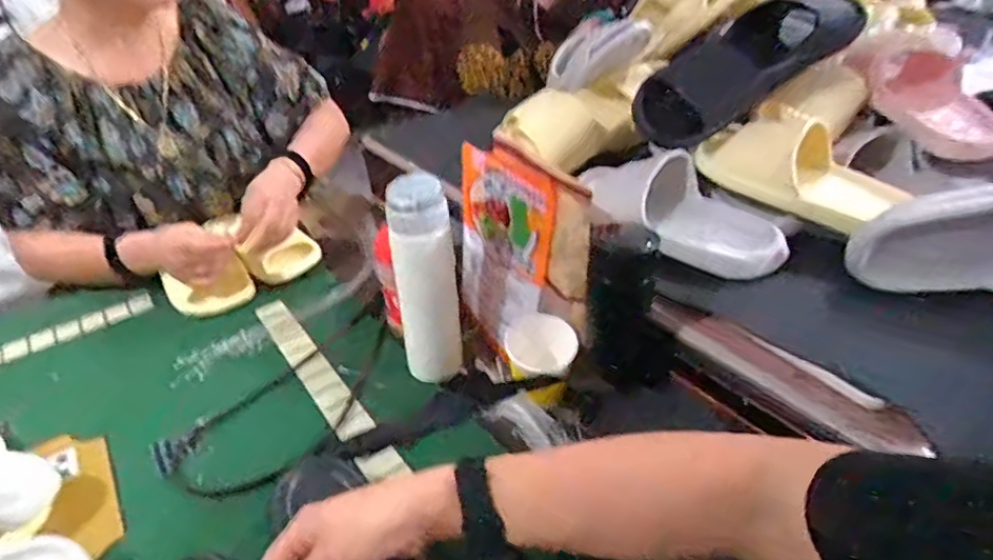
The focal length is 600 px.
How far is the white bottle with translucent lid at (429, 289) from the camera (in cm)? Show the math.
Edge pixels: (410, 172), (440, 382)
True size across the view ≈ 23.1 cm
Apparent size = sqrt((440 - 410)^2 + (382 - 172)^2) = 212 px
Distance from the camera = focal length * true size / apparent size = 600 * 23.1 / 212 = 65.4 cm
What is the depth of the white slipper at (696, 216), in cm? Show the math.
Edge pixels: (606, 166), (760, 276)
True size across the view ≈ 22.4 cm
Apparent size = sqrt((760 - 606)^2 + (276 - 166)^2) = 189 px
Distance from the camera = focal length * true size / apparent size = 600 * 22.4 / 189 = 71.1 cm
